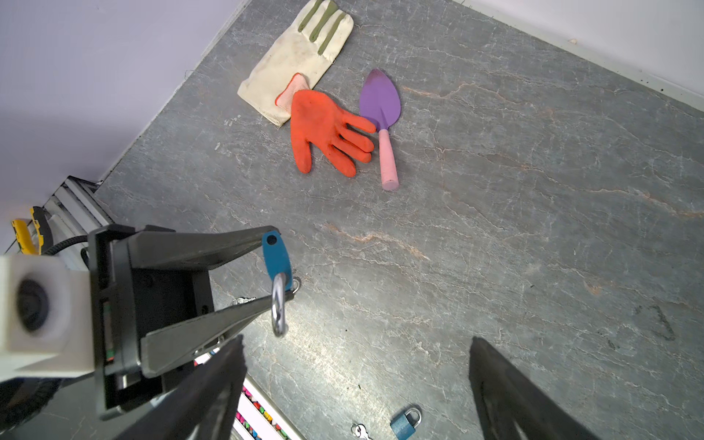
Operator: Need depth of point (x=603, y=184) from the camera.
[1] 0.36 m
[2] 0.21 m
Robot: 1
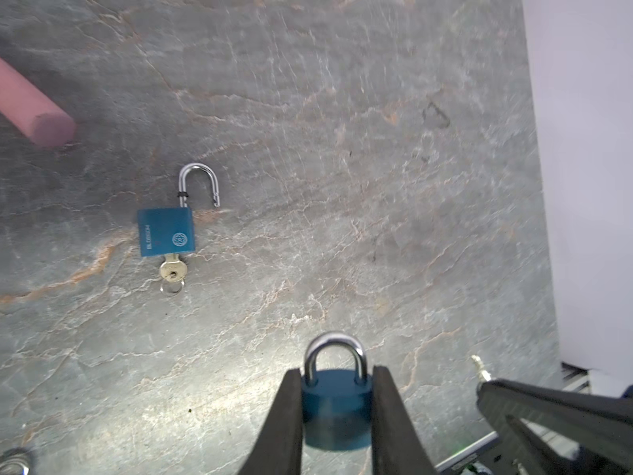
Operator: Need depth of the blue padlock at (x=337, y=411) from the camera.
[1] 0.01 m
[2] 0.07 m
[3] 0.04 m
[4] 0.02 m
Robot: 2
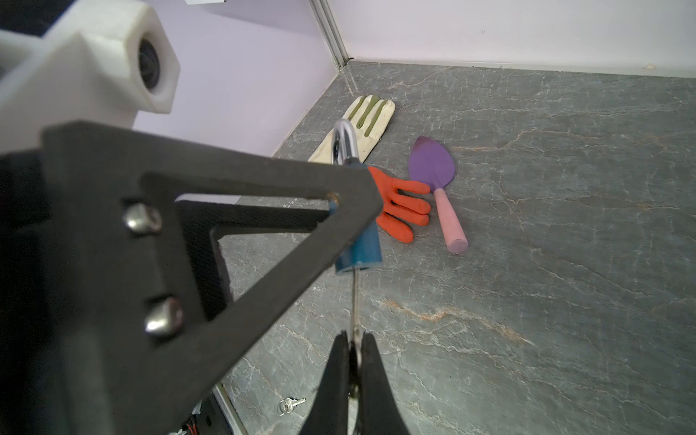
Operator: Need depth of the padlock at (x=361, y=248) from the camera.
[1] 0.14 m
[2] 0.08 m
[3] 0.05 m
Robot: 2
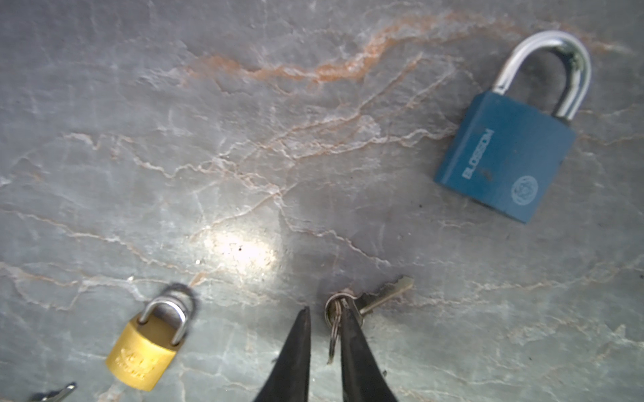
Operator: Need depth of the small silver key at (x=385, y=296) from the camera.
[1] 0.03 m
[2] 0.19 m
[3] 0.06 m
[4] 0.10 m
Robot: 4
